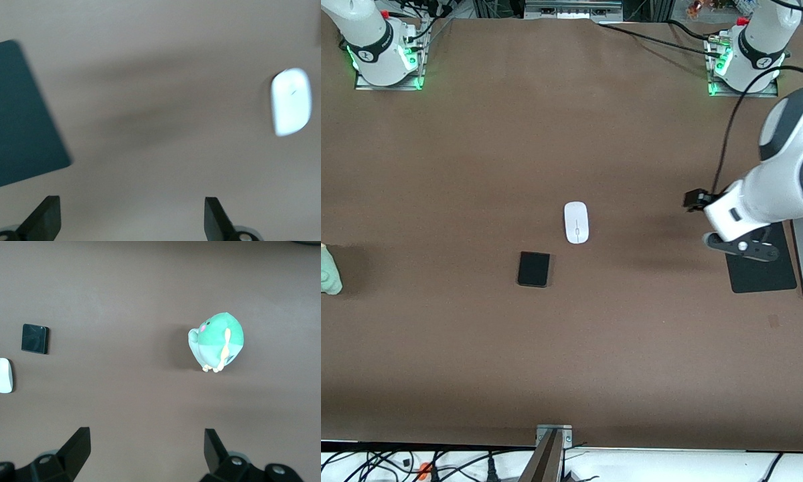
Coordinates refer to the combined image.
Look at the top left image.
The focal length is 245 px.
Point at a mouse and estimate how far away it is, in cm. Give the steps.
Pixel: (291, 101)
Endpoints: (271, 104), (311, 99)
Span in the image = sqrt((311 - 271)^2 + (104 - 99)^2) = 40 px
Real span ≈ 6.6 cm
Distance = focal length * real span / span in the image = 245 * 6.6 / 40 = 40.4 cm
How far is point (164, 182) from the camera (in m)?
0.442
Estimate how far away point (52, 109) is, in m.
0.370
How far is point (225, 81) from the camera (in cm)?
39.1
